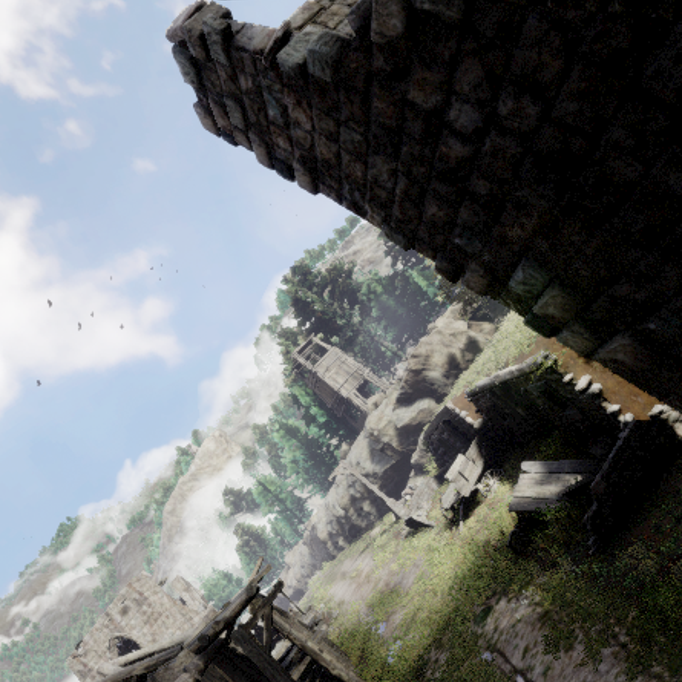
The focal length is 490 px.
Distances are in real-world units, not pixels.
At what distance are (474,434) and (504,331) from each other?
304 inches

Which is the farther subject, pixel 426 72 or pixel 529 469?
pixel 529 469

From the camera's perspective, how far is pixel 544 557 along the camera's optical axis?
12801 millimetres

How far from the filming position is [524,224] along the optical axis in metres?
5.03

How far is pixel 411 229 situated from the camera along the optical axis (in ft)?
21.0

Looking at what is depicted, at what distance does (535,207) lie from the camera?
4.74 m

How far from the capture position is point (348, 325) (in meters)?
49.0

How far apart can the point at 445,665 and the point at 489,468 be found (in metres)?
9.82

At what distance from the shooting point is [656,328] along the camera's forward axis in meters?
5.12

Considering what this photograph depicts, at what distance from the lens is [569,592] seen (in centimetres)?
1086

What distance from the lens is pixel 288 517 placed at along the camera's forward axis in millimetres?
66877

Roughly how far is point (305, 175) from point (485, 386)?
1296 centimetres

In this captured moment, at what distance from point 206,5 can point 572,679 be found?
11783mm

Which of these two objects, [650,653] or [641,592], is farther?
[641,592]

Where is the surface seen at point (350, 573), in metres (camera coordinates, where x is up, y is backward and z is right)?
(-14.08, -31.19, 0.38)

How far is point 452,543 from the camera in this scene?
18.8m

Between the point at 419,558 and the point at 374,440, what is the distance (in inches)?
531

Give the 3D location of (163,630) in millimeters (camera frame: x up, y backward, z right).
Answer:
(-16920, -29041, -10589)

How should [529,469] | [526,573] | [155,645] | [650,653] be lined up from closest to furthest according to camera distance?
1. [650,653]
2. [526,573]
3. [529,469]
4. [155,645]

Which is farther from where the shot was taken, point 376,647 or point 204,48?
point 376,647

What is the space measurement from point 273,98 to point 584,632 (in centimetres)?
1028

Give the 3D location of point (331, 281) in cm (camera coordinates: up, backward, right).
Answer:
(619, -4903, -111)

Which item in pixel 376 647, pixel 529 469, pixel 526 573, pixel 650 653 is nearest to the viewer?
pixel 650 653
